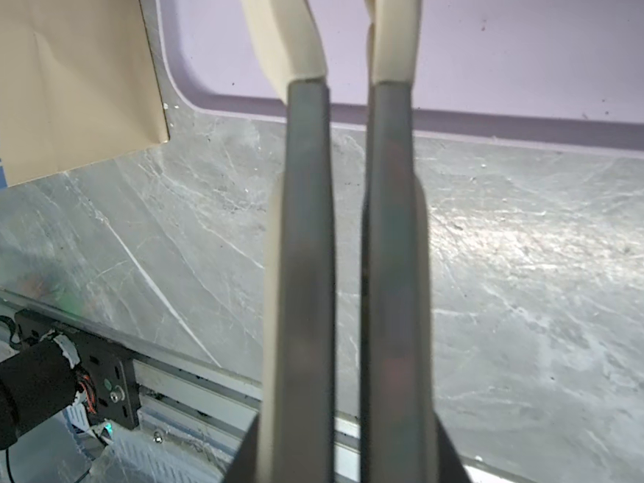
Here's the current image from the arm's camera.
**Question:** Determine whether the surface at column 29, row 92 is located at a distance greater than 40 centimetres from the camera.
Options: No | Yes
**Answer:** No

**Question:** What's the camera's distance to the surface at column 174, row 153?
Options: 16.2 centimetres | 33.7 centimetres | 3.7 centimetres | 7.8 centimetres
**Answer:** 33.7 centimetres

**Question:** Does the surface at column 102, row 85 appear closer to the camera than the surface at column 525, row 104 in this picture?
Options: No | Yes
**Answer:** No

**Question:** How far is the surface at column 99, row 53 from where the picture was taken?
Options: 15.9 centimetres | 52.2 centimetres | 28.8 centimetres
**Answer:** 28.8 centimetres

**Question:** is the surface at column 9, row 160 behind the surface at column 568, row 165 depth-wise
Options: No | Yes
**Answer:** Yes

